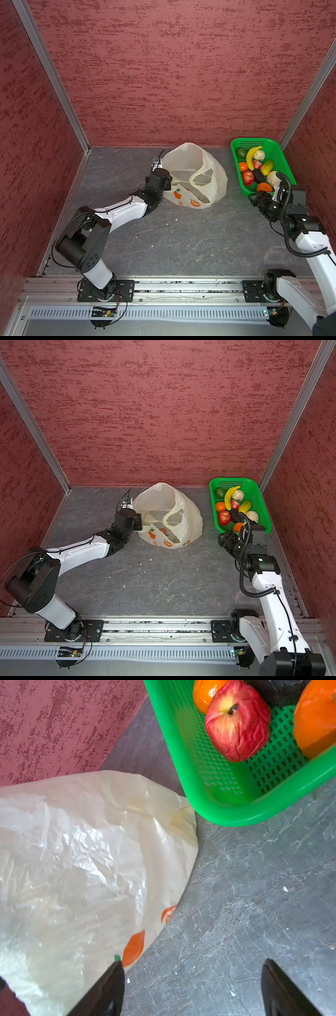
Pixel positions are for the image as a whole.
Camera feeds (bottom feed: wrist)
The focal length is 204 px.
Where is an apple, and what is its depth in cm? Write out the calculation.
Location: (237, 721)
Edge pixels: (213, 696), (261, 747)
Size in pixels = √((261 − 213)² + (747 − 696)²) = 70 px
Physical size ≈ 7.3 cm
Distance = focal length × physical size / size in pixels = 204 × 7.3 / 70 = 21.3 cm
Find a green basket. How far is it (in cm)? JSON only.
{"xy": [245, 816], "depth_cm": 16.1}
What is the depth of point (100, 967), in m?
0.209
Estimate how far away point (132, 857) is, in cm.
21.8
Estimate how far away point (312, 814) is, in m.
0.218
